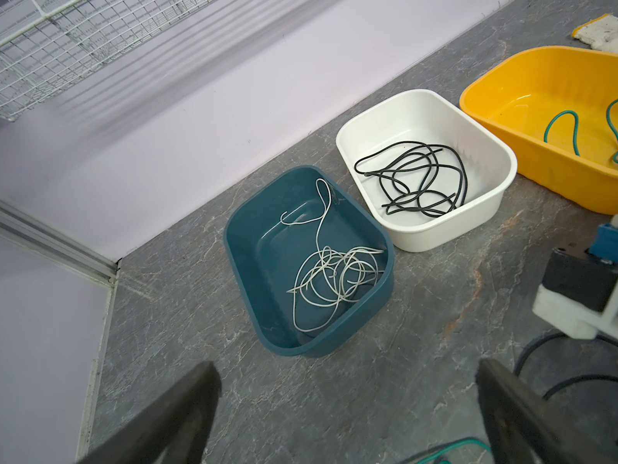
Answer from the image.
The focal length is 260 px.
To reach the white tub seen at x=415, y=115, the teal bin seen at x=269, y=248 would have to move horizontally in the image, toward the right.
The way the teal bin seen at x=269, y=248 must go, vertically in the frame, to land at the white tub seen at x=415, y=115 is up.
